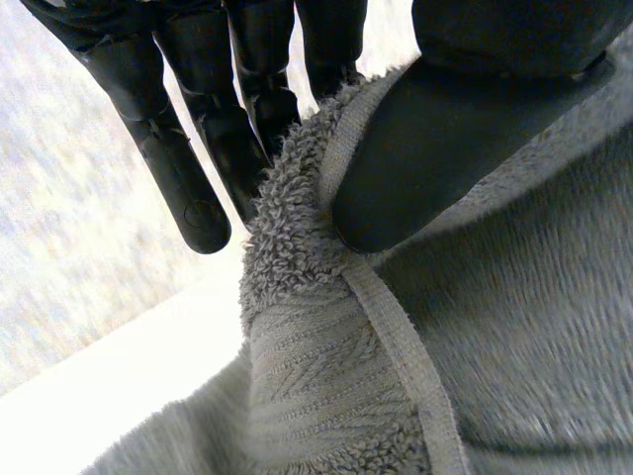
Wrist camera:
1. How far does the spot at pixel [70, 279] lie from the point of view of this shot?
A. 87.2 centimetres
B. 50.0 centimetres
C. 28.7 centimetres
B
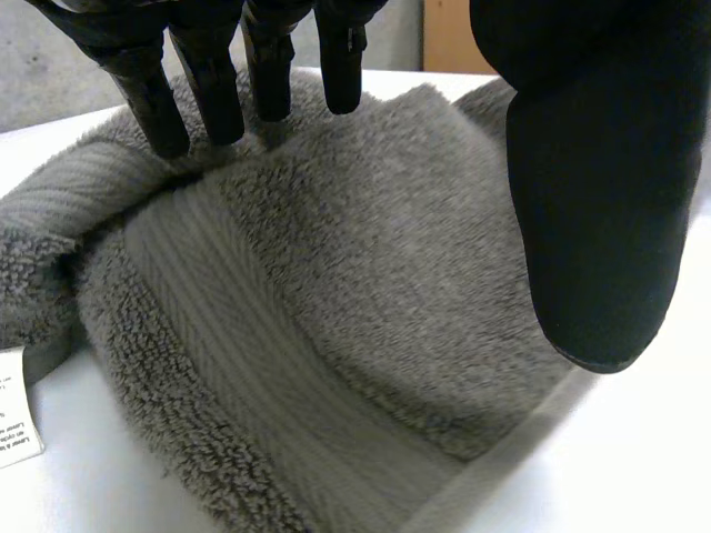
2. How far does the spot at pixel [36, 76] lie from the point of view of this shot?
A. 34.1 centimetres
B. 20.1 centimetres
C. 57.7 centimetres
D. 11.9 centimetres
C
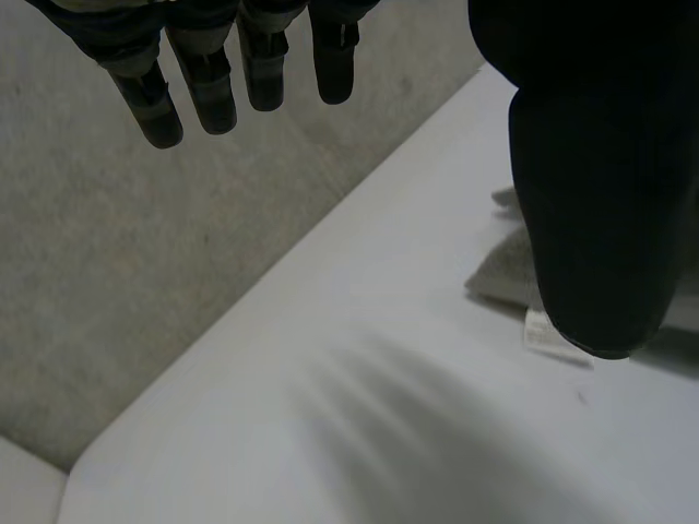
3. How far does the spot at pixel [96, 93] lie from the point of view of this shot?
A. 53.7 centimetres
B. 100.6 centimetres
A
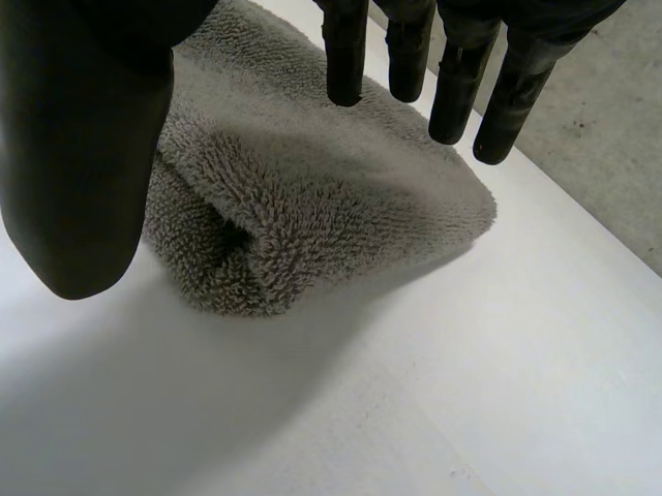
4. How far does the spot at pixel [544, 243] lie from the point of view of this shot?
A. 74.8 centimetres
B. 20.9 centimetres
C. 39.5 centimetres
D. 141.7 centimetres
C
